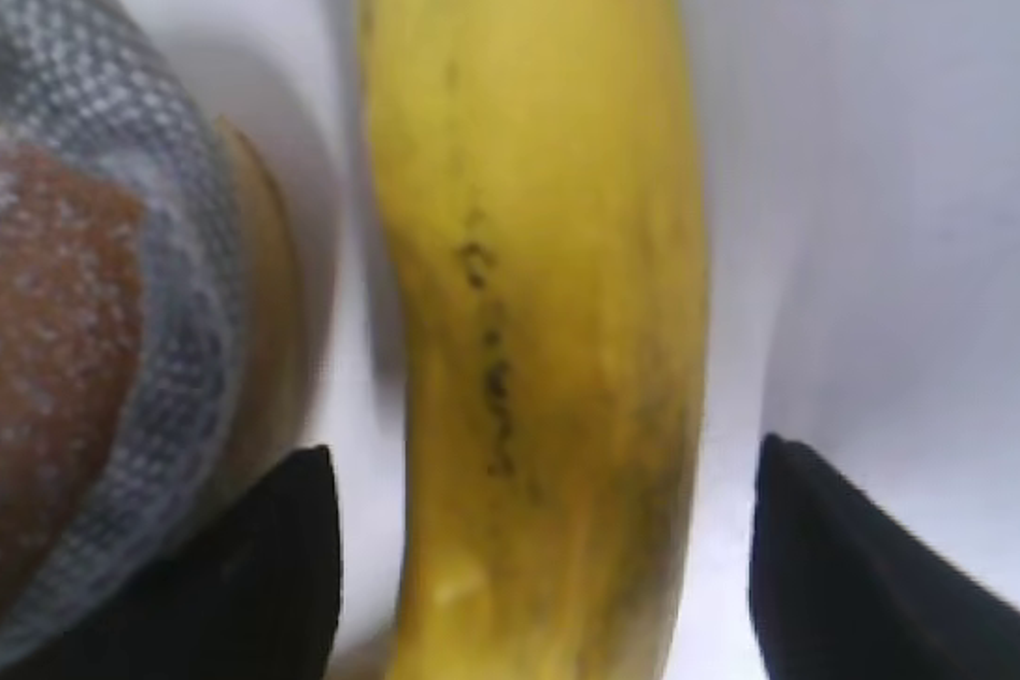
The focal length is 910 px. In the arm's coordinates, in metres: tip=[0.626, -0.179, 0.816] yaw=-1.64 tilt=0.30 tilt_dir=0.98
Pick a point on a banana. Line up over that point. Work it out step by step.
Banana: at (533, 126)
Spot straight below the gripper: (543, 509)
Gap right in the image ≈ 0.002 m
Gap up in the image ≈ 0.051 m
Image right, in the arm's axes = (cos(yaw), sin(yaw)) = (cos(-1.64), sin(-1.64)) = (-0.069, -0.998)
Image up, in the arm's axes = (-sin(yaw), cos(yaw)) = (0.998, -0.069)
Move = gap right · image right + gap up · image up = 0.002 · (-0.069, -0.998) + 0.051 · (0.998, -0.069) = (0.051, -0.006) m
Goal = tip + move = (0.626, -0.179) + (0.051, -0.006) = (0.677, -0.185) m
Length of the move = √(0.051² + (-0.006)²) = 0.051 m
Lined up to begin with (within 0.02 m)? 0.051 ≥ 0.02, so no
